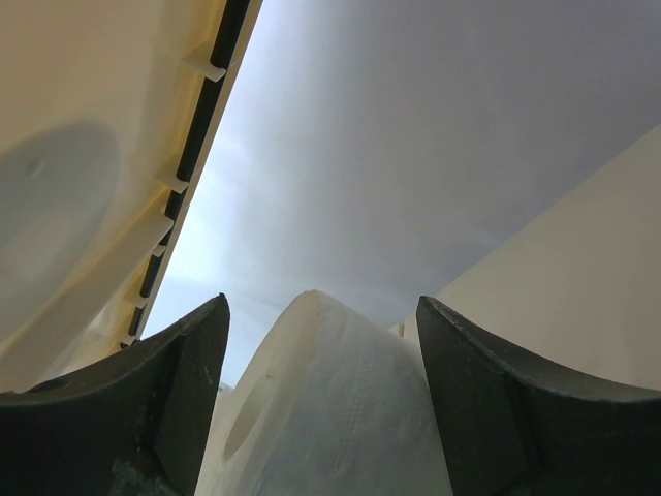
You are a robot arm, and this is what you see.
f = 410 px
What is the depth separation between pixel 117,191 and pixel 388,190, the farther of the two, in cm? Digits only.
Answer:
9.7
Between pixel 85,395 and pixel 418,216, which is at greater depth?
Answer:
pixel 418,216
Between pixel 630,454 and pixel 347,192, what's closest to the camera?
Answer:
pixel 630,454
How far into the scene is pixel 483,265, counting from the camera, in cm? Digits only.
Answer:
27.6
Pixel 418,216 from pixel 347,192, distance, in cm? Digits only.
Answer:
5.7
